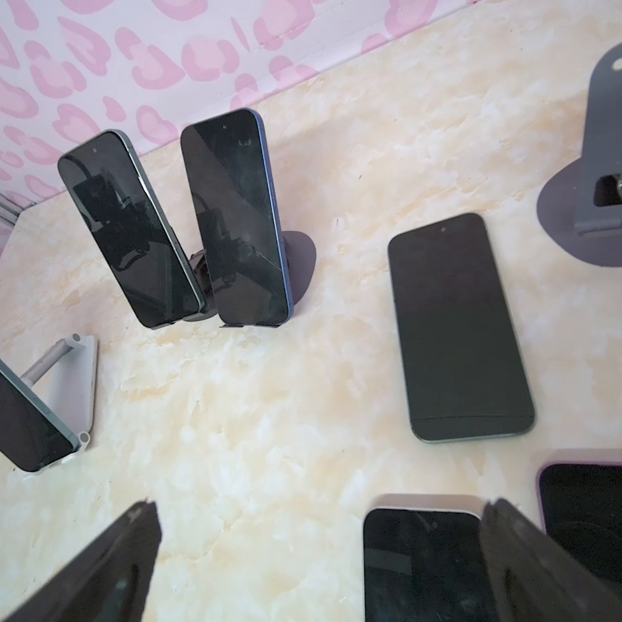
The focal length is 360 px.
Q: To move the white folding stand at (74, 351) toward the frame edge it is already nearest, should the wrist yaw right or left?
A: right
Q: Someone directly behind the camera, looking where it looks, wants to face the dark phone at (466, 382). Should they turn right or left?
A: right
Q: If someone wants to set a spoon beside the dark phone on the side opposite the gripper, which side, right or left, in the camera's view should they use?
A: right
